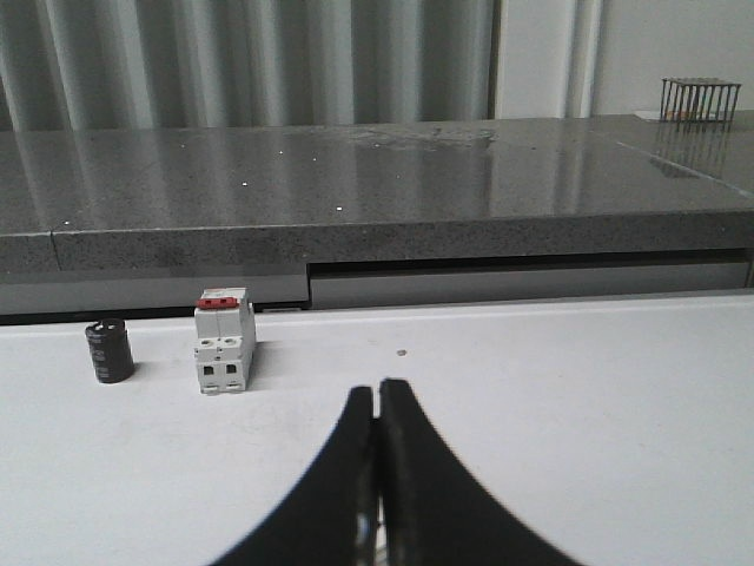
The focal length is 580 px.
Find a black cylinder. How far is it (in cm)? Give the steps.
Position in the image: (108, 347)
Edge pixels: (102, 319), (118, 381)
Apparent span = √((118 − 102)² + (381 − 319)²) = 64 px
Actual span ≈ 5.2 cm
Distance = focal length × actual span / apparent span = 580 × 5.2 / 64 = 47.1 cm
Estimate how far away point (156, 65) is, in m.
1.03
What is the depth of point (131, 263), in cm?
55.1
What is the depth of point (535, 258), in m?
0.61
